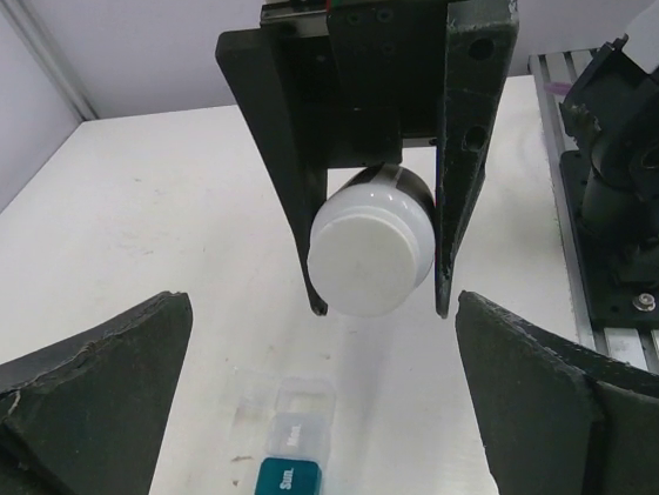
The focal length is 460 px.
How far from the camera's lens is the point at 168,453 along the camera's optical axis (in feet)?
1.126

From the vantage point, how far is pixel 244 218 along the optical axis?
0.505 meters

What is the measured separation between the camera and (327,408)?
0.341 metres

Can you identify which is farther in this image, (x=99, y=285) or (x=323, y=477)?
(x=99, y=285)

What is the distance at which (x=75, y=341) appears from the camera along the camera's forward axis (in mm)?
98

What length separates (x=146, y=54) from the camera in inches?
27.80

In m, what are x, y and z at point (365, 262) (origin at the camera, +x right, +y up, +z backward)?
(0.013, -0.005, -0.164)

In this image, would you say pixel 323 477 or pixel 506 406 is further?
pixel 323 477

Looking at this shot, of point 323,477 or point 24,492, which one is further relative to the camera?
point 323,477

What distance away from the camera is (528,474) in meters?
0.097

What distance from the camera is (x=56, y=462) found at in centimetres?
7.7

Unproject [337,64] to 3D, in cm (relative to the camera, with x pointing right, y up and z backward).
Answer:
(0.3, 7.0, -17.6)

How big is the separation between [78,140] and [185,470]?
59.5cm

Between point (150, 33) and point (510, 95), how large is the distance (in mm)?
518

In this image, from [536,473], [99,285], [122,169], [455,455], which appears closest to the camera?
[536,473]

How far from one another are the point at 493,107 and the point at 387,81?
44 mm

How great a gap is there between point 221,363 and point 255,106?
0.887 feet

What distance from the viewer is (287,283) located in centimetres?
43.0

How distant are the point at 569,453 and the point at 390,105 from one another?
148 millimetres

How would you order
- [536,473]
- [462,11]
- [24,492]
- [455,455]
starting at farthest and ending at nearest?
[455,455], [462,11], [536,473], [24,492]

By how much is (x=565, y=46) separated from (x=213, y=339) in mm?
561

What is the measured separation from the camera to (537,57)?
600 mm

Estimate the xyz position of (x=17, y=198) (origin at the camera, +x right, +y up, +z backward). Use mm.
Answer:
(-451, 71, -649)
